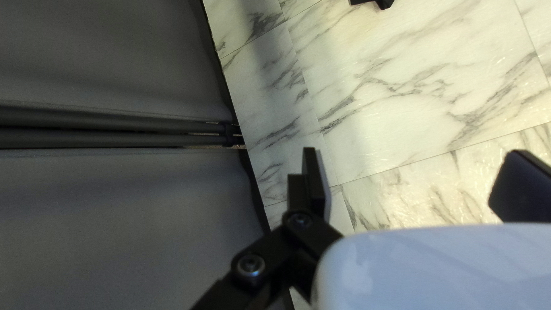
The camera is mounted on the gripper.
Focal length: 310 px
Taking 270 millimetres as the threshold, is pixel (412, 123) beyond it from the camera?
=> yes
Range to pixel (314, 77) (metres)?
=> 0.539
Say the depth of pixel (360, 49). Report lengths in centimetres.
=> 50.2
